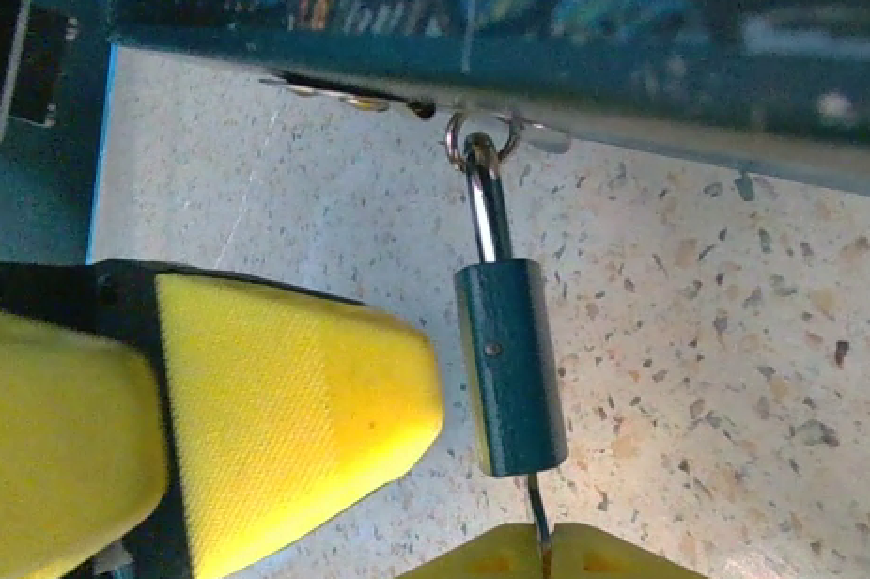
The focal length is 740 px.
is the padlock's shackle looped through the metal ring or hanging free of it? looped through the ring
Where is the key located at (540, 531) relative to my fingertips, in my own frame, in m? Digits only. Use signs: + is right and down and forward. (-0.001, -0.008, -0.002)
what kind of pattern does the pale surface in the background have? speckled, like terrazzo
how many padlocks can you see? one
